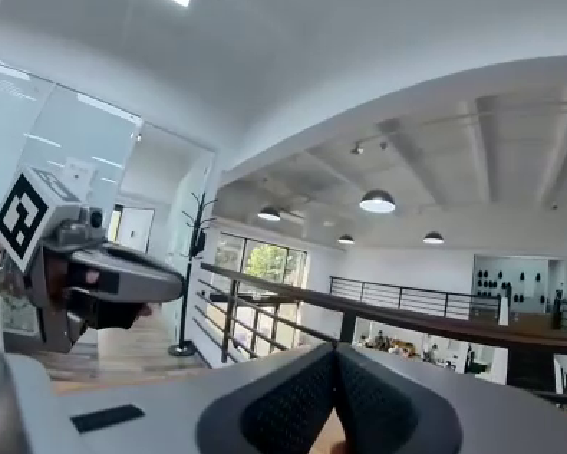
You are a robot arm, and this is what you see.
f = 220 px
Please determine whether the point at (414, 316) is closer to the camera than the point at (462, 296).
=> yes
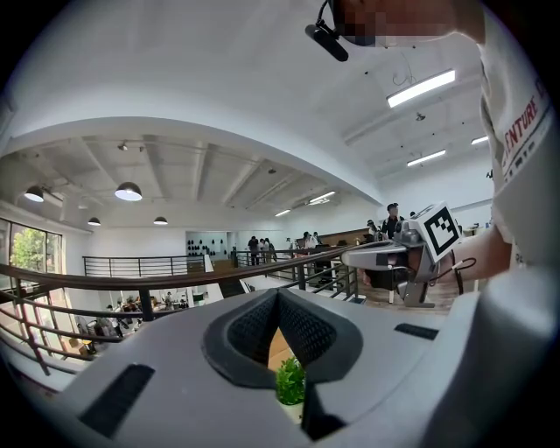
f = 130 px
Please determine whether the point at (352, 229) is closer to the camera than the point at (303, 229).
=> yes
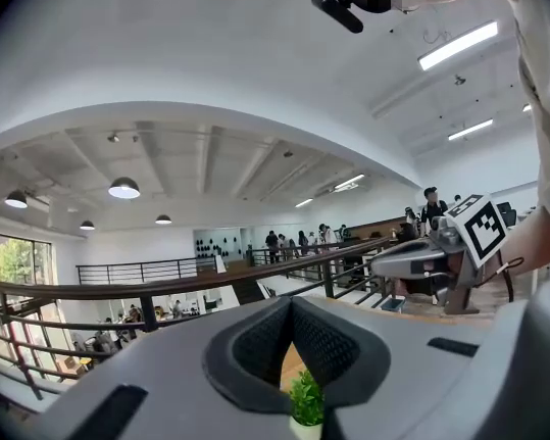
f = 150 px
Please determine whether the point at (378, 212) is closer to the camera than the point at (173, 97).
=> no
